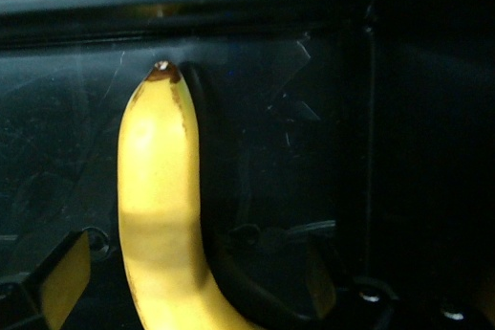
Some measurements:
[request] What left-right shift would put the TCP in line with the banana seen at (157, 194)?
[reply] left 1.6 cm
